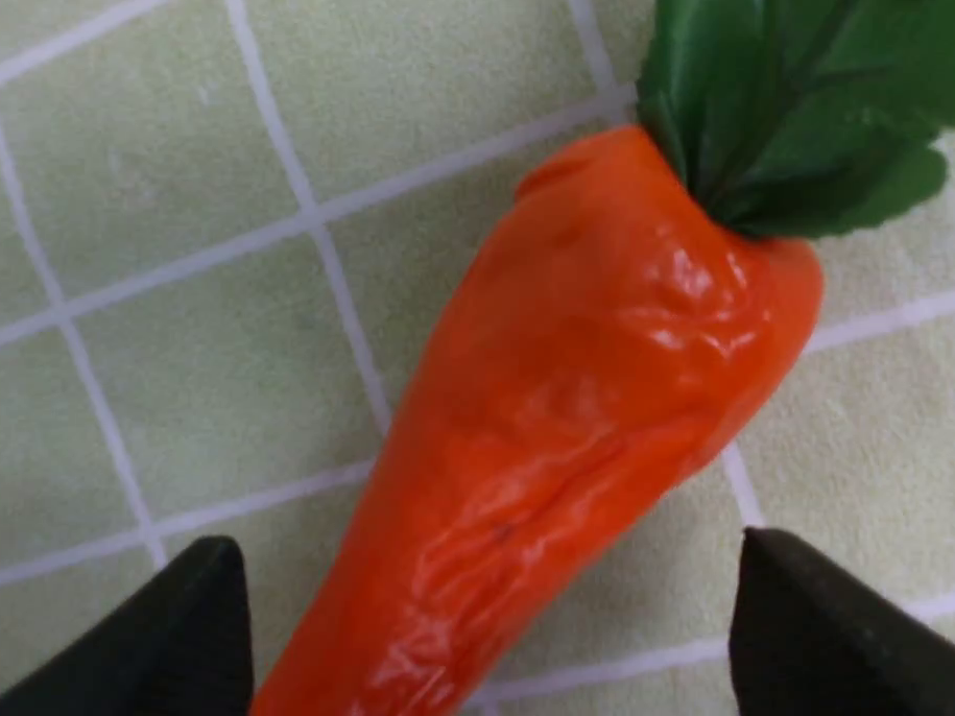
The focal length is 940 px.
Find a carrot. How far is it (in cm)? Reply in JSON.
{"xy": [623, 333], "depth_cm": 9.8}
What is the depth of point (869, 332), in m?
0.125
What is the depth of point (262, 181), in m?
0.143
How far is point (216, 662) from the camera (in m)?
0.105
